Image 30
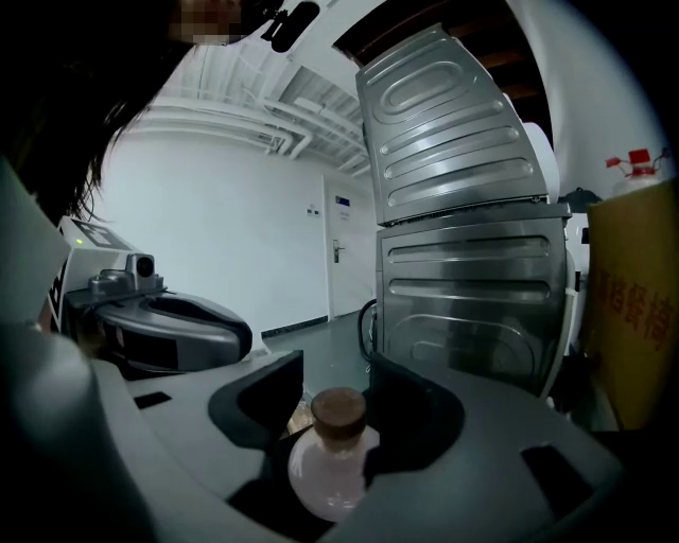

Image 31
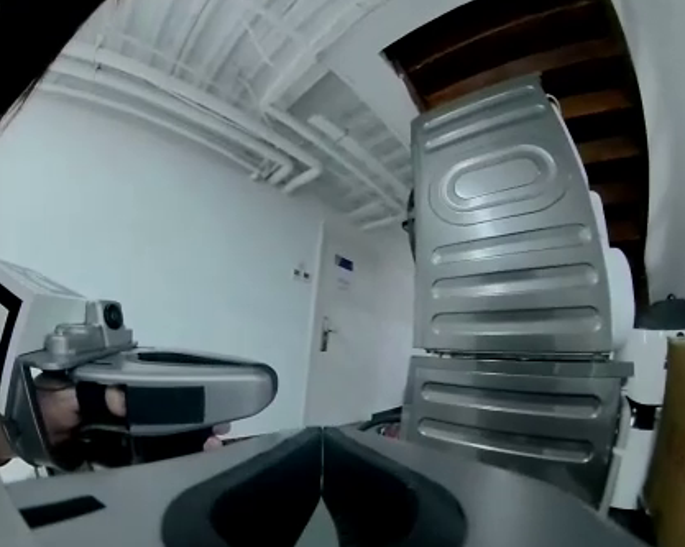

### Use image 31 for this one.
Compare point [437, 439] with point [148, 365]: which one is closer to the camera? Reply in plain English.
It looks like point [148, 365] is nearer.

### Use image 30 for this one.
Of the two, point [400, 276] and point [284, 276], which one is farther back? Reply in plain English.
I'd go with point [284, 276].

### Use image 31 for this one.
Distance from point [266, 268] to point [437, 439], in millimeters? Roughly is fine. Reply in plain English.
Best guess: 1733 mm.

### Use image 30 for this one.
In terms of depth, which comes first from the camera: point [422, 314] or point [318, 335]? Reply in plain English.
Point [422, 314] is the nearer one.

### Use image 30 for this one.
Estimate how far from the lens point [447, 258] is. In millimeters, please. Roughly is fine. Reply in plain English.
Looks like 344 mm.

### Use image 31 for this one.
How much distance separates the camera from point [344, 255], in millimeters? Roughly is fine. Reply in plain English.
It's roughly 2635 mm from the lens.

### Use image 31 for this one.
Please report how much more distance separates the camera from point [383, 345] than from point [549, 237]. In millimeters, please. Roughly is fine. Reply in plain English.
Estimated 2447 mm.

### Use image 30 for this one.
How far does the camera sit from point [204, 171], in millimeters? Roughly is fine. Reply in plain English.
Approximately 1164 mm.

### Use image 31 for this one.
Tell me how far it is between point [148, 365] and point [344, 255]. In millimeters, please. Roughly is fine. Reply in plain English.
About 2549 mm, straight-line.

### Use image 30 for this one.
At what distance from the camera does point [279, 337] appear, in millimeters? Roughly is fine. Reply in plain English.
I'd say 1640 mm.

